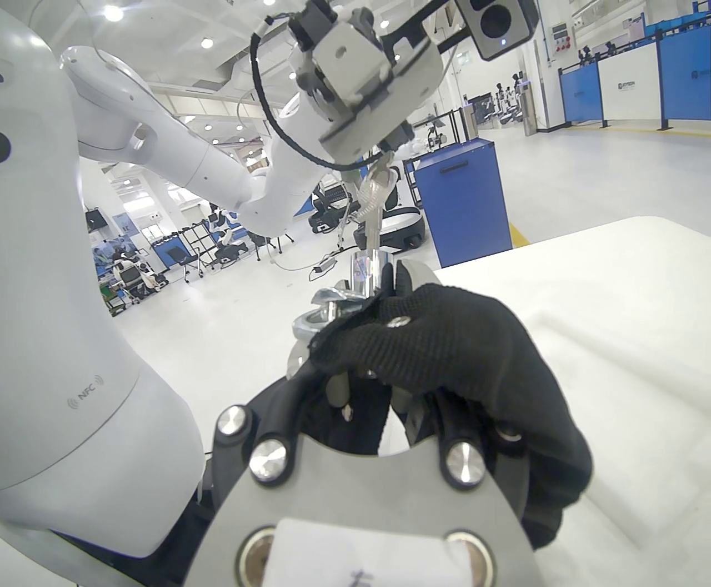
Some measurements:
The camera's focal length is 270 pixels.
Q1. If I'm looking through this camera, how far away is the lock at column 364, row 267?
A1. About 0.10 m from the camera.

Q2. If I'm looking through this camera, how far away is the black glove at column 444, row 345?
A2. About 0.06 m from the camera.

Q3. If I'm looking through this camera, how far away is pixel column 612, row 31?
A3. About 3.74 m from the camera.

